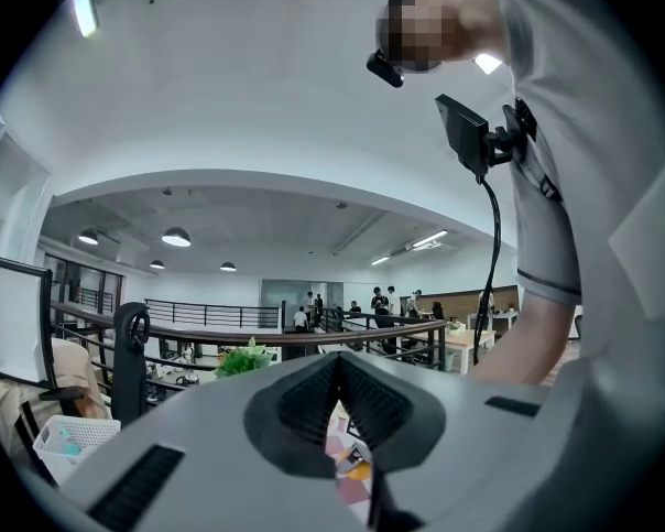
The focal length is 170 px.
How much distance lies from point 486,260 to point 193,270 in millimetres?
9345

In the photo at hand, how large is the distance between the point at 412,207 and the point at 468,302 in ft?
13.13

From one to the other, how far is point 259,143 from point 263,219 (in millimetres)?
3393

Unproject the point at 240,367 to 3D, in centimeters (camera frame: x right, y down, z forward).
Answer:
(-35.6, 39.1, 53.0)

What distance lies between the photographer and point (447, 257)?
4.51m

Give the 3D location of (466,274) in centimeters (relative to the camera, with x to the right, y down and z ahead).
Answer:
(381.9, 23.9, 395.1)

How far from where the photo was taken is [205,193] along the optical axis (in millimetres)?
3004

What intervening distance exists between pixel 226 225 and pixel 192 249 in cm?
222.6

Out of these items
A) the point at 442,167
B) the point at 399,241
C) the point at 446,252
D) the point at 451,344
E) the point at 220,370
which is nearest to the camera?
the point at 220,370

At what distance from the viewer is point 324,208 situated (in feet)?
13.00

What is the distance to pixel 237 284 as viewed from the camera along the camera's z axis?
18.542ft

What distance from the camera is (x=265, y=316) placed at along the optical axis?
19.324 feet

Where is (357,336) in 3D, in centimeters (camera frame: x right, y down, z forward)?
(17.8, 50.7, 112.2)

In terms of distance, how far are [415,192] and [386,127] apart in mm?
1087

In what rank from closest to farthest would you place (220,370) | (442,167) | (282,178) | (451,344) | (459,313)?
(220,370) → (282,178) → (451,344) → (442,167) → (459,313)

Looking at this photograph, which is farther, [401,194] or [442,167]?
[442,167]

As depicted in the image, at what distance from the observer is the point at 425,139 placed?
1.99m

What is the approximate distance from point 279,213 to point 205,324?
4969 mm

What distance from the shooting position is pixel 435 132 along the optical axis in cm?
190.4

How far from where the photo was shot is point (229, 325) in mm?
5384

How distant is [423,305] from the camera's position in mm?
4968

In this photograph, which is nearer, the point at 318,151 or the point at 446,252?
the point at 318,151
